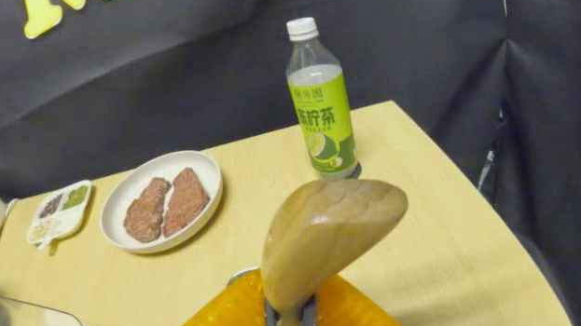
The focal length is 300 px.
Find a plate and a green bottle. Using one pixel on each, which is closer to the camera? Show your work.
Plate: pixel (164, 165), depth ~ 47.0 cm
Green bottle: pixel (313, 67), depth ~ 29.4 cm
Compare the depths: 29.4 < 47.0
Closer to the camera: green bottle
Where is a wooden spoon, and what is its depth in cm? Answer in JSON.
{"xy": [338, 214], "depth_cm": 7.8}
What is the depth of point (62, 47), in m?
0.482
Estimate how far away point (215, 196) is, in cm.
36.6
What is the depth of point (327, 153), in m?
0.342
